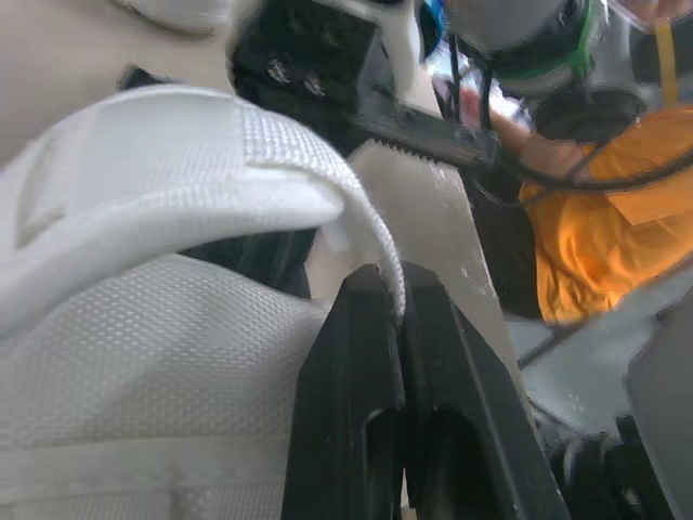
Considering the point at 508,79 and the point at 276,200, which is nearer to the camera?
the point at 276,200

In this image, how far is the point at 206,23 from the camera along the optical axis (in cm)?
23.6

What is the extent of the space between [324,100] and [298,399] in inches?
3.40

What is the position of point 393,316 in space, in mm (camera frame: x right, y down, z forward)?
(7, 10, 69)

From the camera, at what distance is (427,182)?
10.67 inches

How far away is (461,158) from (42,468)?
0.391 feet

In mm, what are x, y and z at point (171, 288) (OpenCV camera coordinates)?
(-34, 6, 81)

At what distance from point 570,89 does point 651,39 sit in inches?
1.65

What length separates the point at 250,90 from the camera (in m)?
0.131

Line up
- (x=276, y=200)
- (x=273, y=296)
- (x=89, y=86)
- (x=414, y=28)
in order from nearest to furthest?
(x=276, y=200) → (x=273, y=296) → (x=414, y=28) → (x=89, y=86)

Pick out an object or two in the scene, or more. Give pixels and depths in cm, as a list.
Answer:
- white strap (217, 161): 6.3 cm

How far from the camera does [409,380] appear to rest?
0.203ft

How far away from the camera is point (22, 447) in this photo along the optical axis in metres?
0.066

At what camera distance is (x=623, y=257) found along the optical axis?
0.835 metres

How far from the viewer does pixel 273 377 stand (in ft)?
0.262

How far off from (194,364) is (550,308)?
934 millimetres

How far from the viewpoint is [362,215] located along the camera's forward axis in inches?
2.89

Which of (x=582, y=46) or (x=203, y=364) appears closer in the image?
(x=203, y=364)
